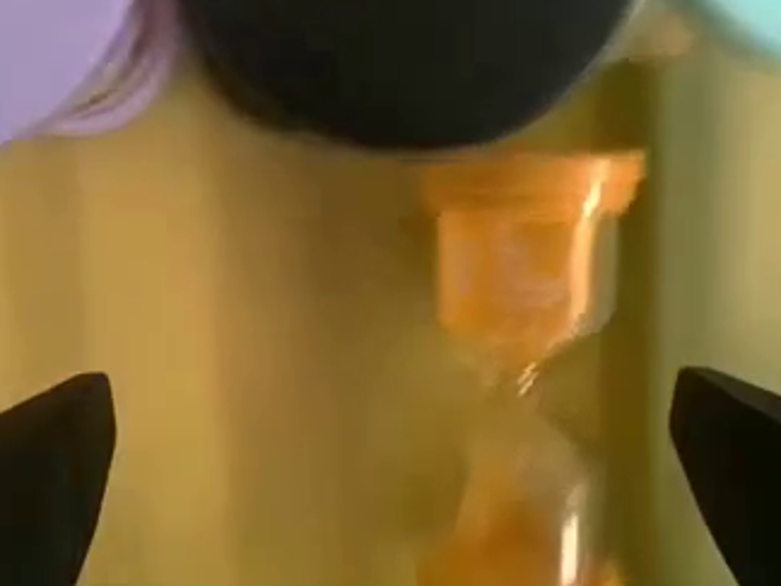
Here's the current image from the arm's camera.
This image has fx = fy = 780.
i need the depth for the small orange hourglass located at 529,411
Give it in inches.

6.8

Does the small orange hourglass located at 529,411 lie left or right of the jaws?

right

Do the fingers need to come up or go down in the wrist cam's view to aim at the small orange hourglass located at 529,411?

down

